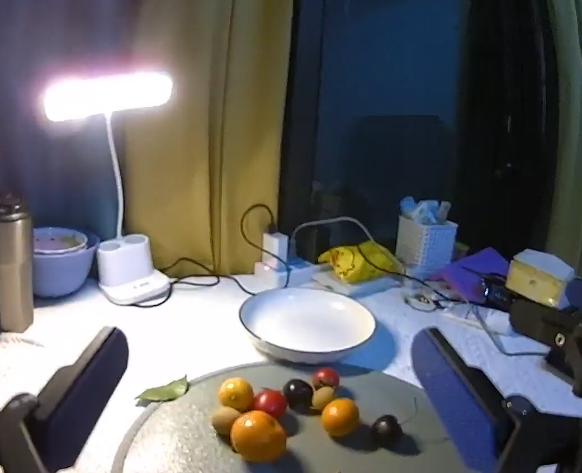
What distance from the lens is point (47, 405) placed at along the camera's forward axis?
0.194 feet

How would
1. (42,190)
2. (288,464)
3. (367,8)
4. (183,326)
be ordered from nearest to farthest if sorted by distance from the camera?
(288,464) < (183,326) < (42,190) < (367,8)

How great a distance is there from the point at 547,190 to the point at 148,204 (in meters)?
1.14

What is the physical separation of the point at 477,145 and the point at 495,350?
0.89 m

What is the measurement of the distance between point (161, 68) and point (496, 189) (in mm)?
1112

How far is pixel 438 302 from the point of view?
0.55m

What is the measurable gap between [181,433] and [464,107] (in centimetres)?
116.8

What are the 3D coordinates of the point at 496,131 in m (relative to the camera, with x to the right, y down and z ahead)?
(0.737, -0.367, 1.017)

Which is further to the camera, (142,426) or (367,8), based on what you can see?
(367,8)

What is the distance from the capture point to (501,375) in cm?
35.0

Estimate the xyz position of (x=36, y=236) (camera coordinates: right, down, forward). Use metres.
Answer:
(-0.422, 0.001, 0.455)

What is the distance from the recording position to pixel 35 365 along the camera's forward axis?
0.898 feet

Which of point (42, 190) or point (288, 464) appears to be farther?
point (42, 190)

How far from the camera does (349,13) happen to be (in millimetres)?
653

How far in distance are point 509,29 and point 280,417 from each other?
1.36 meters

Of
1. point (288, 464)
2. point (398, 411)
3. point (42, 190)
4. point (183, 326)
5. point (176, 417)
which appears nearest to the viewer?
point (288, 464)

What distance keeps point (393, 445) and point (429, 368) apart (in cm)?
21.6

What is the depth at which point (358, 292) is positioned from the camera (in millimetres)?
570

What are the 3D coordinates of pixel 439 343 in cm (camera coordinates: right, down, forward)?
(4.6, 3.3, 9.5)

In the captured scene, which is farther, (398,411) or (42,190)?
(42,190)

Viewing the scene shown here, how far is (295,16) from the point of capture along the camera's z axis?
60.0 cm

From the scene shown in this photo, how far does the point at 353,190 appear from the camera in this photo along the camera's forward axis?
80.2 centimetres

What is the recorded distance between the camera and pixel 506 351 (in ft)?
1.31
